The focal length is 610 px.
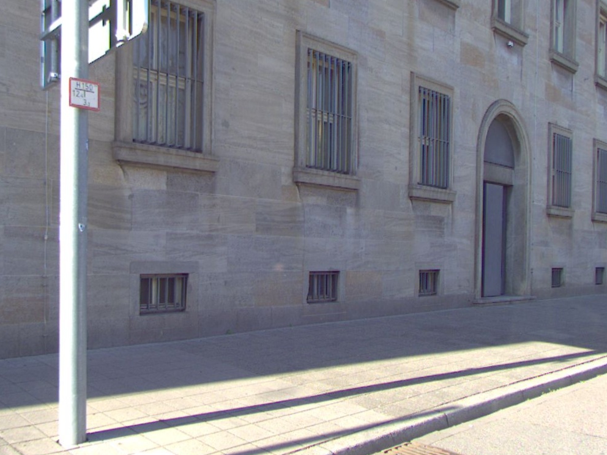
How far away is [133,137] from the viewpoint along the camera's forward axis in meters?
7.73

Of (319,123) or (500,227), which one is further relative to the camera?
(500,227)

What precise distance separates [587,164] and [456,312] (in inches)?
370

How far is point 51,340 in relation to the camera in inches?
269

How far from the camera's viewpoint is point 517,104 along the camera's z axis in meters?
15.8

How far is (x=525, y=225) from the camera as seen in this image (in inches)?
649

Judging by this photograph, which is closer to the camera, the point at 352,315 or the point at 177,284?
the point at 177,284

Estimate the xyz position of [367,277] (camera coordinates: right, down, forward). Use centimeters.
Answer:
(114, 89, 1142)

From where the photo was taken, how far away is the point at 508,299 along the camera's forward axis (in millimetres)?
15169

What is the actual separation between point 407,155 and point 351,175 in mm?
1967

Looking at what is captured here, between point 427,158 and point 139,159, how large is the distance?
25.8 feet

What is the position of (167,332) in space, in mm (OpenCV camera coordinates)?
(-1852, 1380, 8099)

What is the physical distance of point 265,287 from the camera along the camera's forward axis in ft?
31.2

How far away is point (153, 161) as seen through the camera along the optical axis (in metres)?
7.92

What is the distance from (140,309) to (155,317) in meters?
0.22

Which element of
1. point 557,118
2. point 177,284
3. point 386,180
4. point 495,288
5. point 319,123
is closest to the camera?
point 177,284

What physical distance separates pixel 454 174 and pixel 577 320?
12.1 ft

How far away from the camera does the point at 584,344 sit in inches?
386

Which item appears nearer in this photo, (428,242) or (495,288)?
(428,242)

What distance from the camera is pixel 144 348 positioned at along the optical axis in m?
7.37

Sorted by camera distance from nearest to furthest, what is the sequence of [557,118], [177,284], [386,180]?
[177,284]
[386,180]
[557,118]

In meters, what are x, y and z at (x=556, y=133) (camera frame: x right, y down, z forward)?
(6.81, -2.44, 17.75)

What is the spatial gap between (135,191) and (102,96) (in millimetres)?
3571
